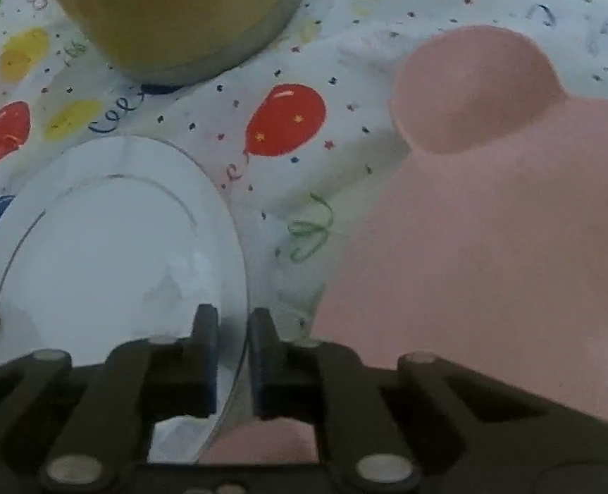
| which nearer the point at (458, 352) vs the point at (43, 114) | the point at (458, 352) |
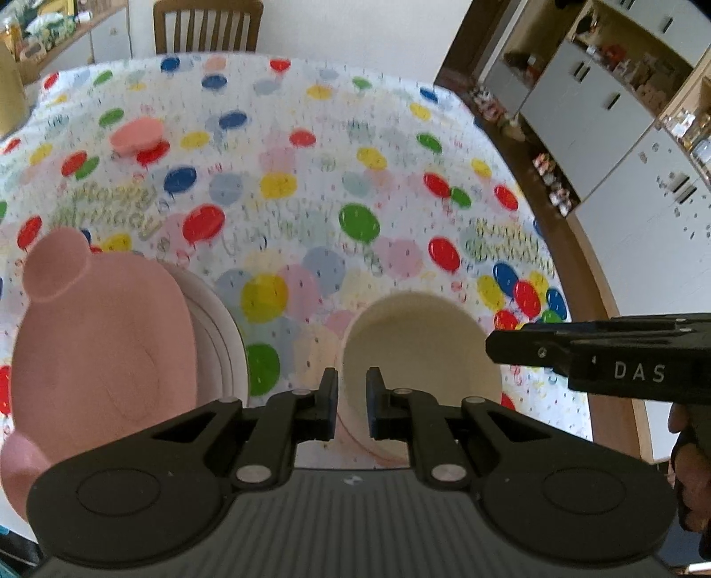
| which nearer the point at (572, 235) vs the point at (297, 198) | the point at (297, 198) |
